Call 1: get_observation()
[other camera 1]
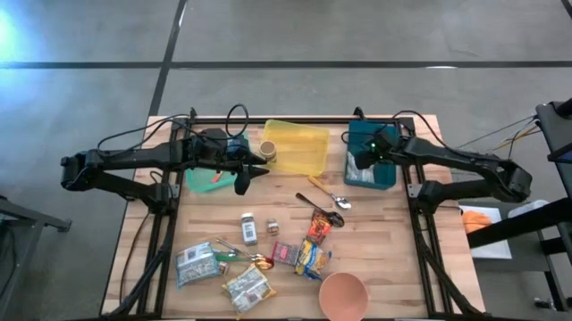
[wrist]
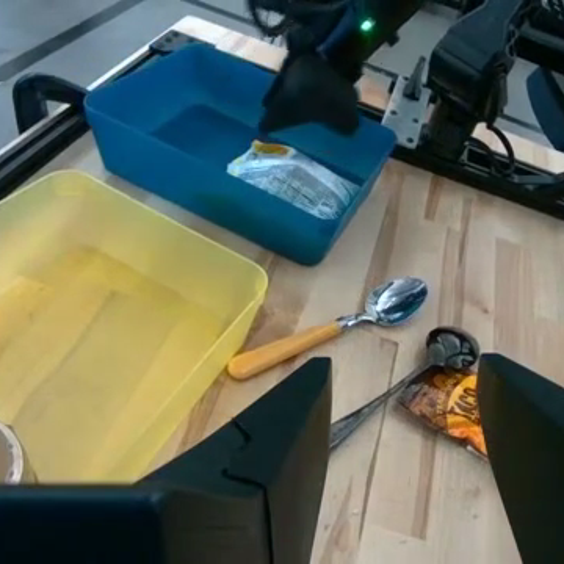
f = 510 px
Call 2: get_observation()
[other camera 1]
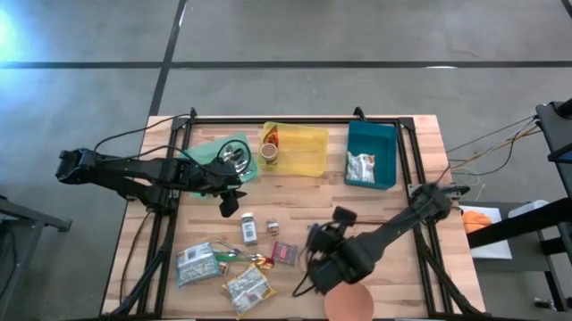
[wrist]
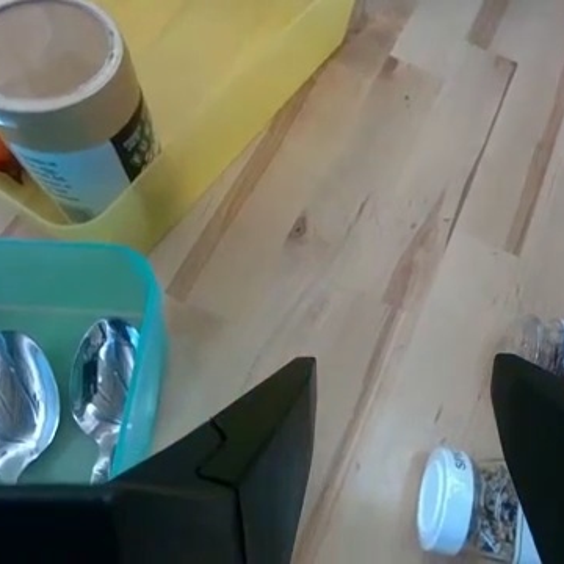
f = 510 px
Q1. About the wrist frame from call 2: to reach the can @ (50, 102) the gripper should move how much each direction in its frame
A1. Left: 12.0cm, then up: 5.6cm, then forward: 9.2cm

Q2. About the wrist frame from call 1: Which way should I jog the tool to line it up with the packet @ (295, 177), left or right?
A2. Left

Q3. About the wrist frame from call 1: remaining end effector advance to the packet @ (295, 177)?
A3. 37.7cm

